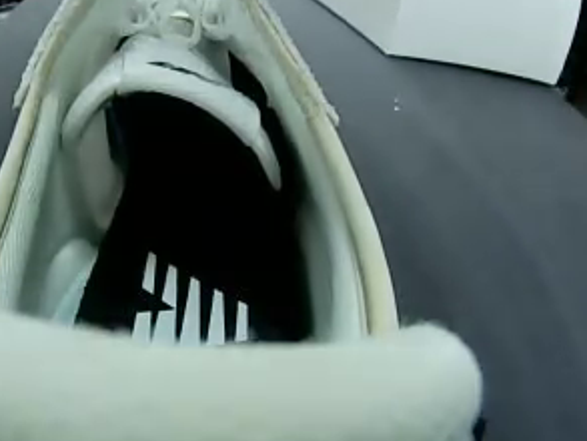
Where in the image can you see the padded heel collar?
[173,417]

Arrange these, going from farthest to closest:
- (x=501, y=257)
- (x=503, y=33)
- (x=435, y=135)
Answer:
(x=503, y=33) → (x=435, y=135) → (x=501, y=257)

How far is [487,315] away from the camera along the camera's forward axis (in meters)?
0.18

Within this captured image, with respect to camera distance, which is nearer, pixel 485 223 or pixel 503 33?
pixel 485 223

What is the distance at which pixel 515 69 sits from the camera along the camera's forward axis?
456mm

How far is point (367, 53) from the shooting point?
1.294 feet

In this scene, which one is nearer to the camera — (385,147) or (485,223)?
(485,223)

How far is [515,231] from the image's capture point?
0.23m

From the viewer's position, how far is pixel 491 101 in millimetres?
379

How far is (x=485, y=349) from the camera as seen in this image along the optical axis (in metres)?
0.16

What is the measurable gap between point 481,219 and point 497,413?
4.59 inches

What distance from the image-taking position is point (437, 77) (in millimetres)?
388

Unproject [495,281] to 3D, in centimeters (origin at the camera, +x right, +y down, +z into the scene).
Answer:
(10.4, 2.9, 19.5)

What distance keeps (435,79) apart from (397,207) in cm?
22.3

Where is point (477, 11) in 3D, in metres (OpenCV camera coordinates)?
(0.213, -0.216, 0.386)

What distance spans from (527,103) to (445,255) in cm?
31.9

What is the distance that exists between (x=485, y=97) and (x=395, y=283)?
292mm

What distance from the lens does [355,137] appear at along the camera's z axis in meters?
0.26
